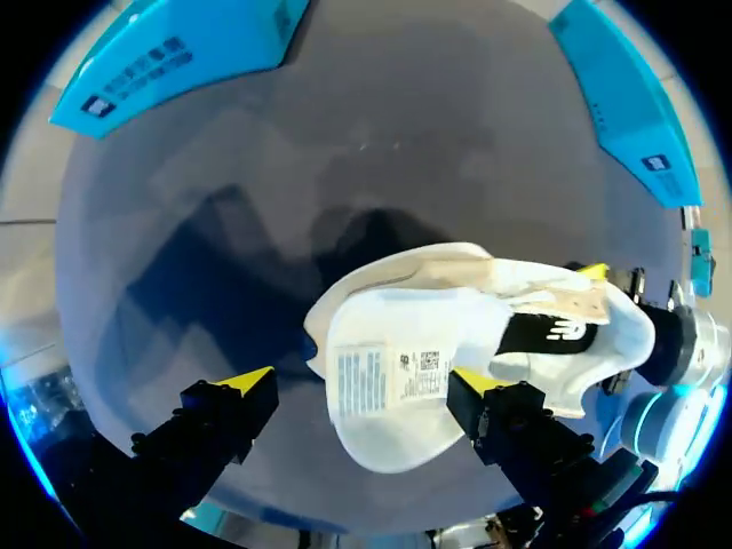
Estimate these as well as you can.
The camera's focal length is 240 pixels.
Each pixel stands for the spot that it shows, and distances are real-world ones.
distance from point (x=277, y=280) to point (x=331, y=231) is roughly 58 mm
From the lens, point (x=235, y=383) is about 80 mm away.
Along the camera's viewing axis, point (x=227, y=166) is 172 mm out.
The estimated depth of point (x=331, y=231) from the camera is 182 mm.
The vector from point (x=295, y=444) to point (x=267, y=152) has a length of 283 mm.
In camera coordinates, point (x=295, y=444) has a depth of 206 mm.
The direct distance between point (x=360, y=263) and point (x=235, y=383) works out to 128 mm.
